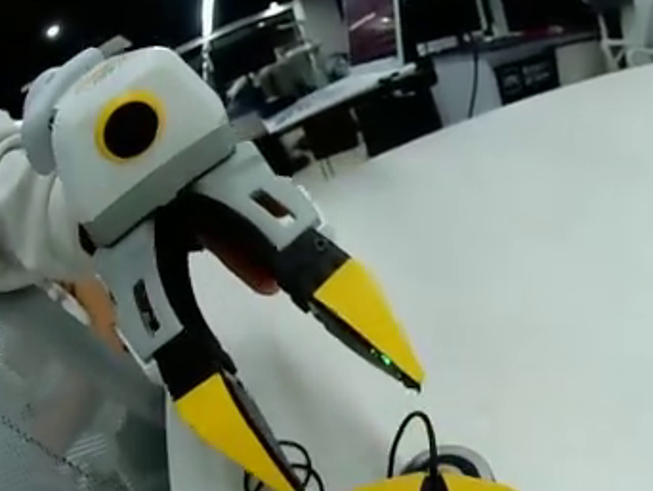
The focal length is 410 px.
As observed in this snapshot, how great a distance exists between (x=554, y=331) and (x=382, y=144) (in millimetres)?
2489

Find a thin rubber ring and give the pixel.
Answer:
(396, 444)

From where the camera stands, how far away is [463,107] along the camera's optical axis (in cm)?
196.0

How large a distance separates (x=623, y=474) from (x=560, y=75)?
2.31 metres

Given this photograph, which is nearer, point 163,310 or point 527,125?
point 163,310

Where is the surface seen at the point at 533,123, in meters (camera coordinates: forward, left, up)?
(0.527, -0.299, 0.190)

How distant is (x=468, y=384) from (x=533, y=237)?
5.83 inches

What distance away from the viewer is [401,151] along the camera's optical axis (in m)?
0.60

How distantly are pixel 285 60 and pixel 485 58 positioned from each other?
92.14 inches

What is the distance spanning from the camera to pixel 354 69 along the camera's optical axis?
2.865ft

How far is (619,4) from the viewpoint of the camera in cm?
150.0

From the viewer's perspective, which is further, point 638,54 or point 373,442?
point 638,54

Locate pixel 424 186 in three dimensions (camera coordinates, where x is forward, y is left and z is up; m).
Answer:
(0.450, -0.111, 0.069)

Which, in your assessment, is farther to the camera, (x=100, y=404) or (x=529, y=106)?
(x=529, y=106)

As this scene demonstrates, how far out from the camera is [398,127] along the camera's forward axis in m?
2.45

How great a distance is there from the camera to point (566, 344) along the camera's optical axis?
18.9 centimetres

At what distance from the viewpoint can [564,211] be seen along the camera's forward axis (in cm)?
30.0

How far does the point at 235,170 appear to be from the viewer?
0.17 metres
